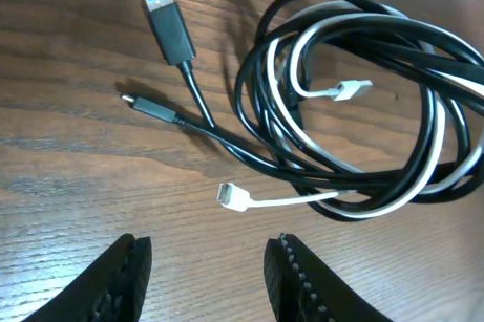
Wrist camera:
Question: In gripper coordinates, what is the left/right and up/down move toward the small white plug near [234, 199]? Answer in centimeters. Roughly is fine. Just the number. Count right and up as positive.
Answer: 1, -2

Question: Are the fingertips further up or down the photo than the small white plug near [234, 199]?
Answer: down

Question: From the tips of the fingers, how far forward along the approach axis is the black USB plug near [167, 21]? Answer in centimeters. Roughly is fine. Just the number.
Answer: 10

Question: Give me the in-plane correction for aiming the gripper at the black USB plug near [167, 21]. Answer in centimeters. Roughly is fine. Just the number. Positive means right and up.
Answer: -2, 5

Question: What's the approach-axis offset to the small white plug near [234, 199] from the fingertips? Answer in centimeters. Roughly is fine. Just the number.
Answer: 5

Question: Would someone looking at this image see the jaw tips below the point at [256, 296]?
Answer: no

